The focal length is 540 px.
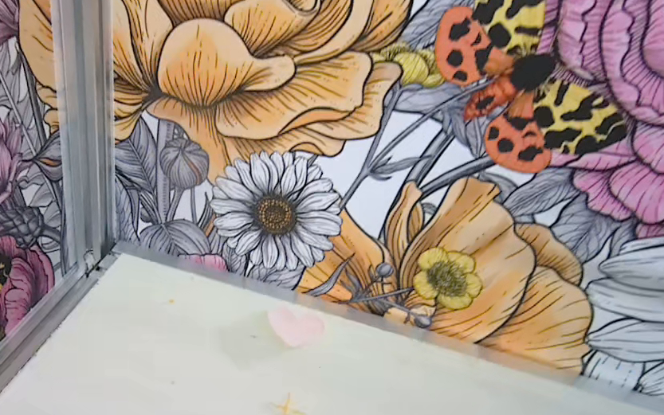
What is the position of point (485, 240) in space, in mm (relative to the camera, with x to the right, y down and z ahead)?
(126, 30, 507)

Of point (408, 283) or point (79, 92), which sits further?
point (408, 283)

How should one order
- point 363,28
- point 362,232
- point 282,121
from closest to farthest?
point 363,28 < point 282,121 < point 362,232

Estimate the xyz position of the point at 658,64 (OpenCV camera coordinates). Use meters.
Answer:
(0.212, -0.086, 0.438)

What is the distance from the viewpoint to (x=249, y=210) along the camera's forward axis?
52.8cm

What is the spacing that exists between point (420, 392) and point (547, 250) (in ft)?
0.513

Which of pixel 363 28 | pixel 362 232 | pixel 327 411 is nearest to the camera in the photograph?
pixel 327 411

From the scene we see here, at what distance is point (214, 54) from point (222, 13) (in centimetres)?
3.1

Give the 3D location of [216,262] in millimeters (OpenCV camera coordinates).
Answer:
(-126, 55, 561)

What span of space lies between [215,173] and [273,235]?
8.2cm

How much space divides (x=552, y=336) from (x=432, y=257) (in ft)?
0.418

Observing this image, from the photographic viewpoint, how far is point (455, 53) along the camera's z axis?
1.478 ft

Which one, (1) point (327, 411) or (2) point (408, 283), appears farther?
(2) point (408, 283)

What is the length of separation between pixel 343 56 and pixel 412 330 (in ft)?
0.809

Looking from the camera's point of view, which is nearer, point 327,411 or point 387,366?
point 327,411

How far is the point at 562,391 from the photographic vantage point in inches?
19.42

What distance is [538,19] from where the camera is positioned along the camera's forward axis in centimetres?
43.5

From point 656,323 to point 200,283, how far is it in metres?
0.393

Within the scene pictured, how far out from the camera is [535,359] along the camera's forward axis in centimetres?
54.7

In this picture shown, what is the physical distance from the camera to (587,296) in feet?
1.687

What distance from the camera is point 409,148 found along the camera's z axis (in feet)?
1.587

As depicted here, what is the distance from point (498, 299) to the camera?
0.528m

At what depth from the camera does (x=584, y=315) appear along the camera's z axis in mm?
521
